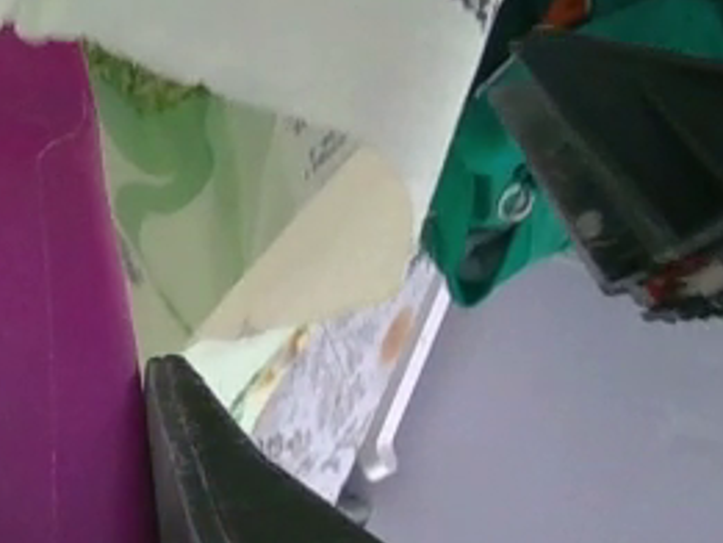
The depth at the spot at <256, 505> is 9.7 cm.
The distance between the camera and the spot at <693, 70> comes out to 38.0 cm.
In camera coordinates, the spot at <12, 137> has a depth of 16.3 cm.
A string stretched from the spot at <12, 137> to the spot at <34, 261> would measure 2.8 cm.
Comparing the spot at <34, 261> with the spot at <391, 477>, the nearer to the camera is the spot at <34, 261>.
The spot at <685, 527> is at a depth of 80.8 cm.
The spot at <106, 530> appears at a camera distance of 11.6 cm.
